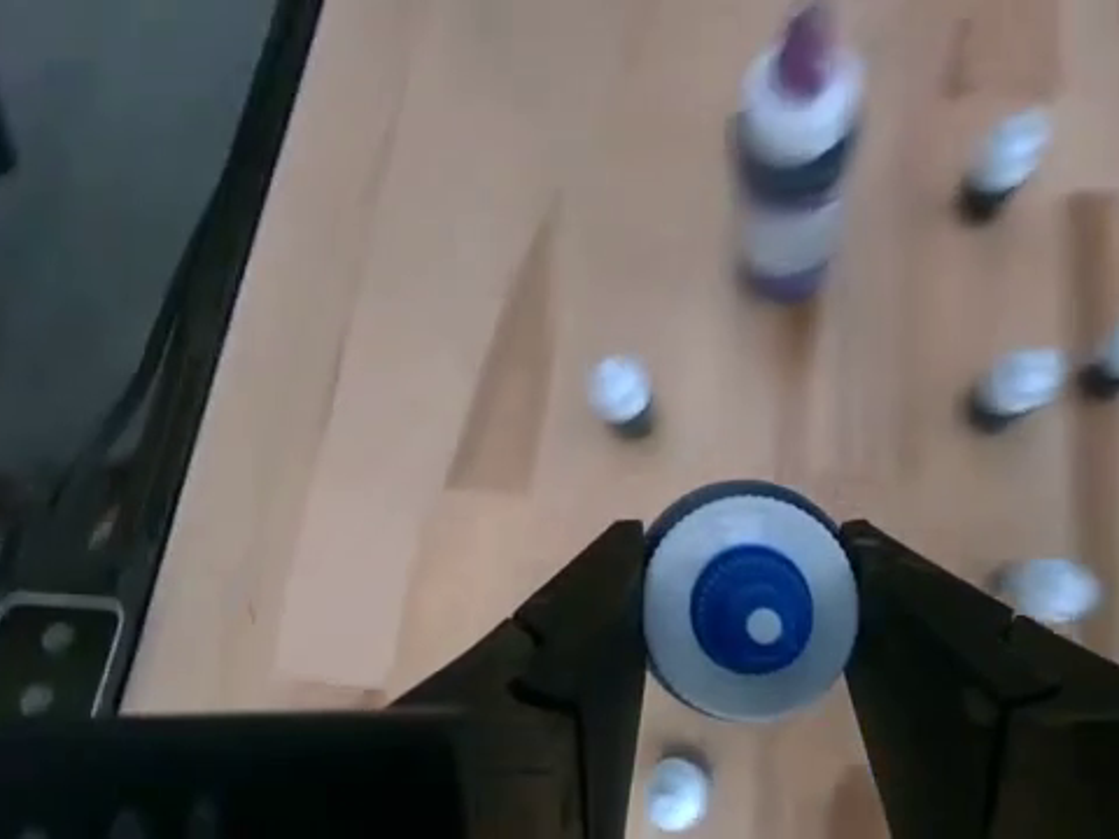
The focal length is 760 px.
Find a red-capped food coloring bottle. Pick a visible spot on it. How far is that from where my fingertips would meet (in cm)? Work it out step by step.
Where the fingertips would meet: pixel (748, 554), depth ≈ 10.9 cm
Red-capped food coloring bottle: pixel (805, 80), depth ≈ 18.4 cm
Ahead = object depth − fingertip depth = 18.4 − 10.9 = 7.5 cm
Right of the fingertips ≈ 2.1 cm
Down from the fingertips ≈ -10.2 cm
Distance = √(ahead² + right² + down²) = √(7.5² + 2.1² + (-10.2)²) = 12.8 cm
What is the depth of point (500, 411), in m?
0.274
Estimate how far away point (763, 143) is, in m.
0.198
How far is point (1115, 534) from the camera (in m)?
0.242
